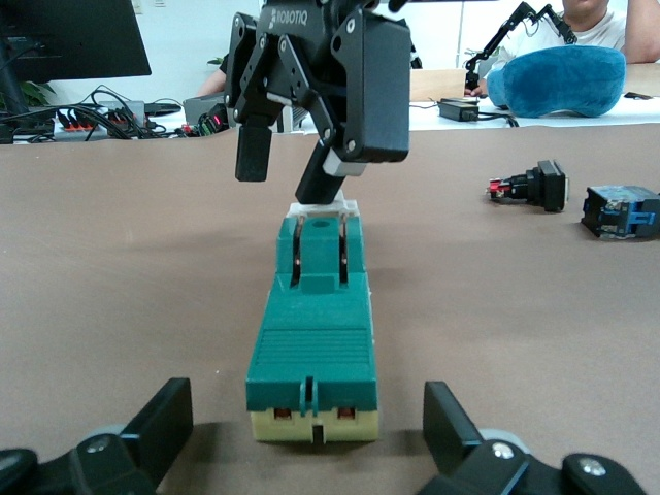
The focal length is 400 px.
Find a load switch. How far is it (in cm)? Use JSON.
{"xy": [315, 351], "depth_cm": 13.7}
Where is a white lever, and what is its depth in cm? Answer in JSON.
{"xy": [327, 208], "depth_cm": 22.3}
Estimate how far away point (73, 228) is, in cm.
32.8
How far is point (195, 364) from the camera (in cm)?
17.7
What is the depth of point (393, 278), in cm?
24.1
